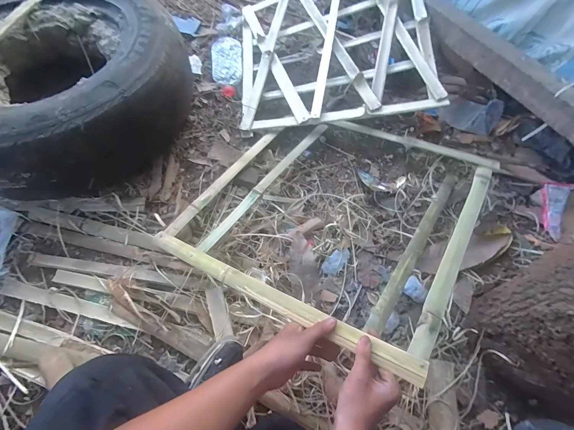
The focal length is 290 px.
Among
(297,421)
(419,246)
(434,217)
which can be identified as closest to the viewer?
(297,421)

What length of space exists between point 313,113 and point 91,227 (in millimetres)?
561

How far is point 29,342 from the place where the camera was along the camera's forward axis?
50.7cm

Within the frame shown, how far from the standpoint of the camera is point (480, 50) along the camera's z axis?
0.676 meters

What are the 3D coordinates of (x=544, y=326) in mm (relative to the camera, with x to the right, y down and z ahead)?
(343, 150, 393)

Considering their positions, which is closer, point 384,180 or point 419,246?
point 419,246

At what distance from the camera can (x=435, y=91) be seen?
699 mm

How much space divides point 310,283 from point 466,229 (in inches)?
11.96

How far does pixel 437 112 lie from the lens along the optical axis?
85.3cm

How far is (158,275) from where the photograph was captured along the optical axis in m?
0.596

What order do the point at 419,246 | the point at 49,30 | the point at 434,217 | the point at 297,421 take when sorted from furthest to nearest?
the point at 49,30, the point at 434,217, the point at 419,246, the point at 297,421

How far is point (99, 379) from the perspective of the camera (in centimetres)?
33.5

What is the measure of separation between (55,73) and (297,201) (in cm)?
68.8

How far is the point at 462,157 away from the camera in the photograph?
2.214 ft

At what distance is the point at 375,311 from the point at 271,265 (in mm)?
222

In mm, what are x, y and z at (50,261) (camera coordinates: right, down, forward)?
(-472, 93, 587)

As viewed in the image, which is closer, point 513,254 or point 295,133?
point 513,254

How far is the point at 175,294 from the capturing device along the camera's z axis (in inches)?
22.12

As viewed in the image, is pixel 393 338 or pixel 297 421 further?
pixel 393 338

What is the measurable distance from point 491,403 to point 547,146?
0.583 meters

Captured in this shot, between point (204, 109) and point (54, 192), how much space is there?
0.401 meters

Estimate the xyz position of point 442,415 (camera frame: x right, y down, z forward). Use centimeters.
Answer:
(24.1, 31.2, 45.8)

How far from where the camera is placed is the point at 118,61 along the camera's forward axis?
23.03 inches
